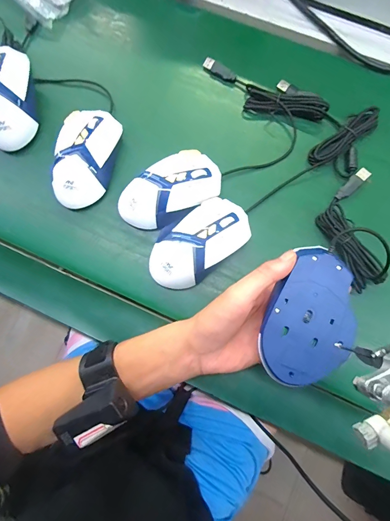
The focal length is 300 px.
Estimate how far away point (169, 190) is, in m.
0.325
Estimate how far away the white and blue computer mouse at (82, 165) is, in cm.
35.4
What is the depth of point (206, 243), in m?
0.313
